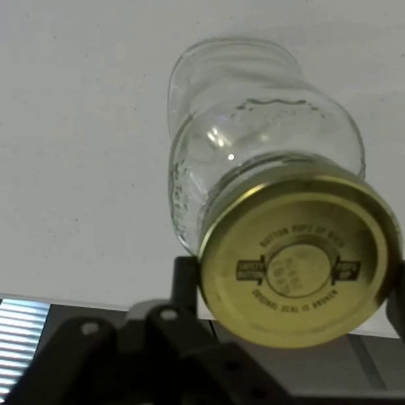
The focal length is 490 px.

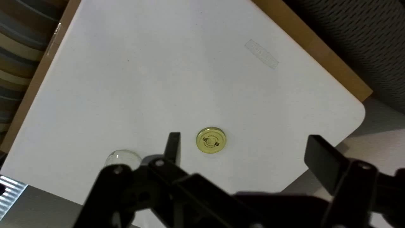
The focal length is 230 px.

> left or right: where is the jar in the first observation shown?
right
